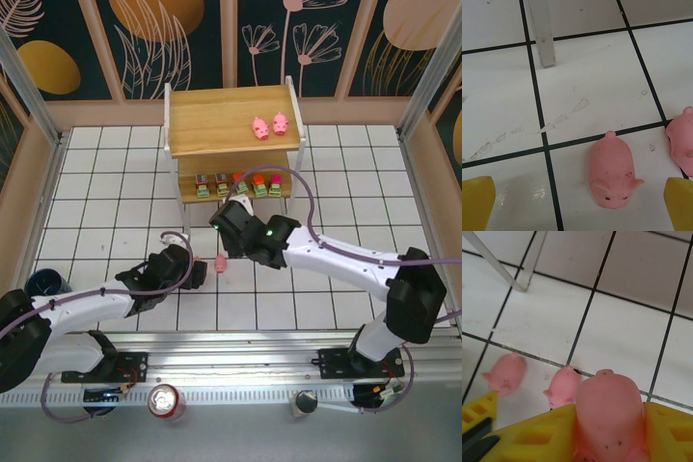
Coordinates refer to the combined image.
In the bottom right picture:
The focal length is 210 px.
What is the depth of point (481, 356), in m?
0.245
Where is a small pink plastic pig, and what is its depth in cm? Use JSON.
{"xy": [607, 404], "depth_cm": 8.0}
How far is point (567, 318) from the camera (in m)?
0.252
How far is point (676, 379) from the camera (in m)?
0.238
